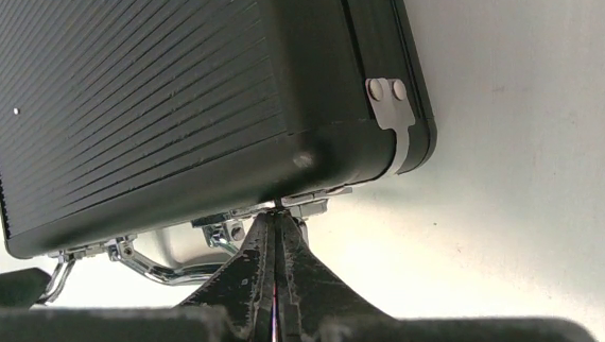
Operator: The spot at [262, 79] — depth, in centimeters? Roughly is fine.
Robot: I'd say 12 cm.
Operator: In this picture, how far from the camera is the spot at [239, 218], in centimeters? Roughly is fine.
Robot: Roughly 15 cm.
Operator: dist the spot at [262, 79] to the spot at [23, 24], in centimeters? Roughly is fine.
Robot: Close to 19 cm.
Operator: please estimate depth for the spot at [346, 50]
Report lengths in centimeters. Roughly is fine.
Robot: Looks like 12 cm.
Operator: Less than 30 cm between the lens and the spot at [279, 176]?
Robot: Yes.
